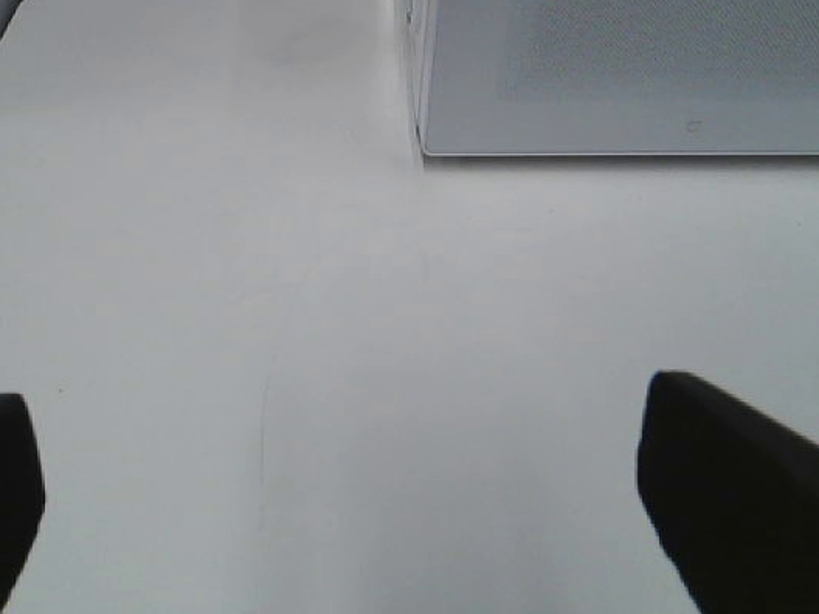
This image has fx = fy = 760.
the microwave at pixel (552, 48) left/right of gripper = right
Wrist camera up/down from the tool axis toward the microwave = up
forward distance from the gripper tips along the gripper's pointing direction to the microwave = 14.8 inches
